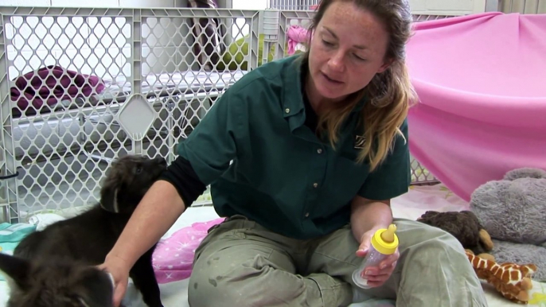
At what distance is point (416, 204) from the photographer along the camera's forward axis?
210 centimetres

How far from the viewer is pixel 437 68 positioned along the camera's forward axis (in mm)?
2133

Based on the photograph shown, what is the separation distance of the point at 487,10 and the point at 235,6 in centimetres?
188

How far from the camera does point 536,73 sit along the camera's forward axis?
6.60 ft

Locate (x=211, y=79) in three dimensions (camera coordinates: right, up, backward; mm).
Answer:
(-248, 299, -2061)

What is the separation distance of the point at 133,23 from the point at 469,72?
1337 mm

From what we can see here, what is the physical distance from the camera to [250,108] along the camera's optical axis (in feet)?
3.94

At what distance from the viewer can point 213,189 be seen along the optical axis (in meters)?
1.40

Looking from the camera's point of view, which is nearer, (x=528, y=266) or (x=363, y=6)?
(x=363, y=6)

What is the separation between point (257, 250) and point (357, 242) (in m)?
0.25

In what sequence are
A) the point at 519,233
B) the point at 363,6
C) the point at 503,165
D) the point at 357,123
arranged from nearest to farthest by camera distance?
the point at 363,6 → the point at 357,123 → the point at 519,233 → the point at 503,165

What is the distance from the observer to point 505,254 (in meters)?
1.57

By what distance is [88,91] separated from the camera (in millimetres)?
1875

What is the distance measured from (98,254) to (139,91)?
84 centimetres

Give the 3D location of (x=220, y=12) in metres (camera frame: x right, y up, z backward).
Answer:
(-0.19, 0.53, -1.91)

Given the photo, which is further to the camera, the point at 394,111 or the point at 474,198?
the point at 474,198

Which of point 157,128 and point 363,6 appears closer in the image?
point 363,6

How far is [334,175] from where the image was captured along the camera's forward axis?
50.1 inches

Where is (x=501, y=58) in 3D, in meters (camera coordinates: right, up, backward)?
(0.94, 0.39, -2.11)

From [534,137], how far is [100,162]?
1.67 meters

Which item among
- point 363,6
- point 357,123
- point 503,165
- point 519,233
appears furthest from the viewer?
point 503,165

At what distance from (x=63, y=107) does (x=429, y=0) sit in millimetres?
1910

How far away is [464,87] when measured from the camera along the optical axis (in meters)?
2.04
